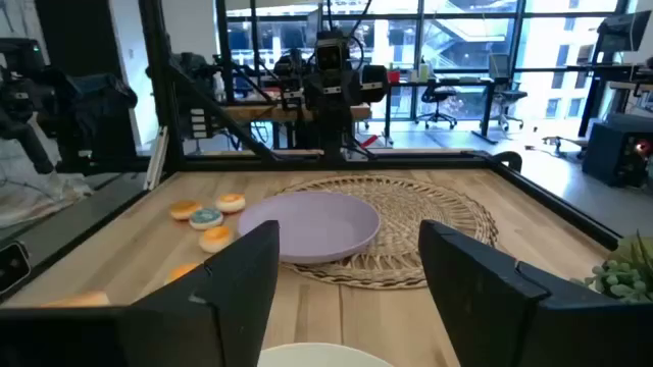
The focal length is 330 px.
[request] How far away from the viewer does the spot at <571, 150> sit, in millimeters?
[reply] 3483 mm
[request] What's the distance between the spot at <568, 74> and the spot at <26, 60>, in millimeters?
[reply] 4973 mm
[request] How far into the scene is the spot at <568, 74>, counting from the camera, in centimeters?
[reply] 396.5 cm
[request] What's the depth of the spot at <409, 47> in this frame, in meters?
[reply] 4.210 m
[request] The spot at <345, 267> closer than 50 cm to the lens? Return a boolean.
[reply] true
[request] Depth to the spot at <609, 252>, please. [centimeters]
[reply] 43.2 cm
